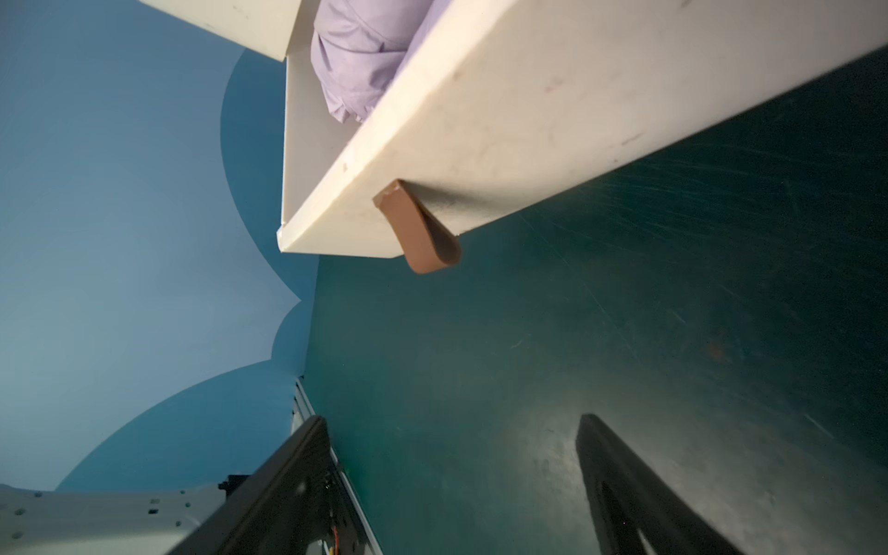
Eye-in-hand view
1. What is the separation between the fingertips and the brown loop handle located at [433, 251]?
57 mm, roughly.
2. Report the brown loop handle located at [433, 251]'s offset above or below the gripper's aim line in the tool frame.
Shift 44 mm up.
